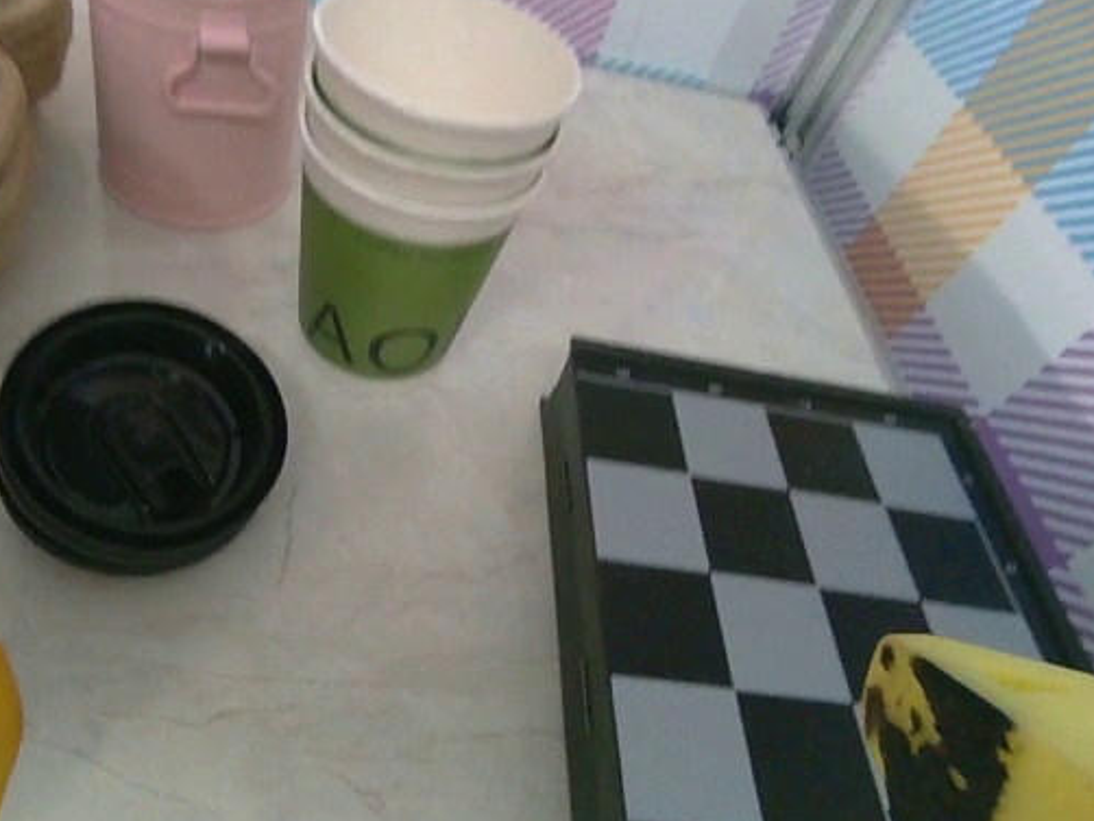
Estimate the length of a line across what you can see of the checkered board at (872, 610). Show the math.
True size ≈ 18.2 cm
Endpoints: (558, 610), (1060, 610)
Apparent size = 1060 − 558 = 502 px
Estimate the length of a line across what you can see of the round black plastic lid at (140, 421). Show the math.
True size ≈ 9.0 cm
Endpoints: (140, 303), (140, 571)
Apparent size = 571 − 303 = 268 px
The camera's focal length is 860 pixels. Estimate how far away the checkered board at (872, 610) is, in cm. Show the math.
Depth = focal length × true size / apparent size = 860 × 18.2 / 502 = 31.2 cm
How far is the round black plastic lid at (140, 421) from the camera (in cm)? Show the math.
Depth = focal length × true size / apparent size = 860 × 9.0 / 268 = 28.9 cm
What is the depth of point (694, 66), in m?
0.642
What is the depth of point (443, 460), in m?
0.343
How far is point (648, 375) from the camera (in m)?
0.342
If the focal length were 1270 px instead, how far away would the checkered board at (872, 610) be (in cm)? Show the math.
Depth = focal length × true size / apparent size = 1270 × 18.2 / 502 = 46.0 cm
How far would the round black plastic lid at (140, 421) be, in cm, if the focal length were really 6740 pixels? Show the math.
Depth = focal length × true size / apparent size = 6740 × 9.0 / 268 = 226.3 cm
